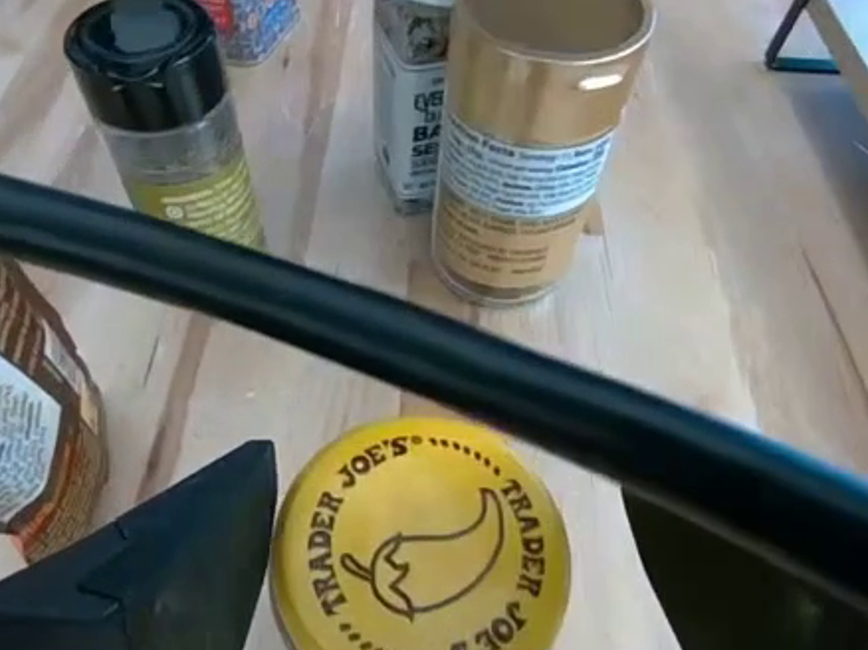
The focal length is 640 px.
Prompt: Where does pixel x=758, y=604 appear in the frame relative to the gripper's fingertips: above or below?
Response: below

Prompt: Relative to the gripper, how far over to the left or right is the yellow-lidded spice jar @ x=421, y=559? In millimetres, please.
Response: 6 millimetres left

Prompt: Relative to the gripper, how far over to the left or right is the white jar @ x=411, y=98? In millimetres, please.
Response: 4 millimetres left

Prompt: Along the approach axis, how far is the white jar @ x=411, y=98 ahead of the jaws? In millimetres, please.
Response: around 163 millimetres

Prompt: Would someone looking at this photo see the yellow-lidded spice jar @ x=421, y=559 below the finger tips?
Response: yes

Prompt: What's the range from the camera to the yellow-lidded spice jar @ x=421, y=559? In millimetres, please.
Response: around 96 millimetres

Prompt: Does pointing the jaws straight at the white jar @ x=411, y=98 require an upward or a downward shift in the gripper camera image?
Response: up

